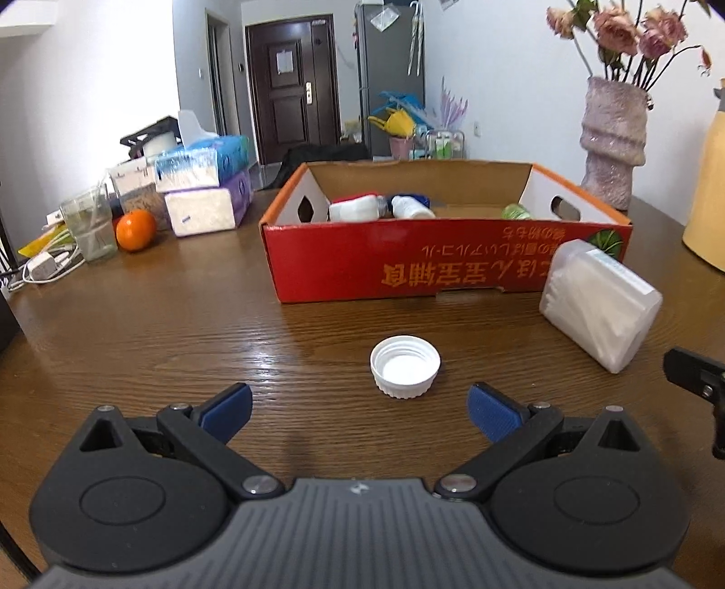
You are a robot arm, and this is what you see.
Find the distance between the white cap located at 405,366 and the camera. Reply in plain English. The camera sees the white cap located at 405,366 at a depth of 203 mm.
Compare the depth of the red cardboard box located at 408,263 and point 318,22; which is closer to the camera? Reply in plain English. Between point 318,22 and the red cardboard box located at 408,263, the nearer to the camera turns out to be the red cardboard box located at 408,263.
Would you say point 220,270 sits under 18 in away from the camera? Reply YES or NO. YES
